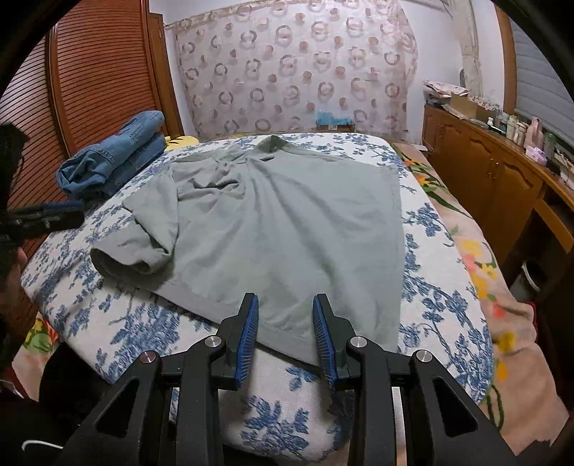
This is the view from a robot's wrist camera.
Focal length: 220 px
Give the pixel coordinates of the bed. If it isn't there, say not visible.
x=448, y=280
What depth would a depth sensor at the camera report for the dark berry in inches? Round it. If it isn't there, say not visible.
not visible
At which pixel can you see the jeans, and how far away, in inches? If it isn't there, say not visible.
x=115, y=158, 13 inches
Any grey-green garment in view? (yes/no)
Yes
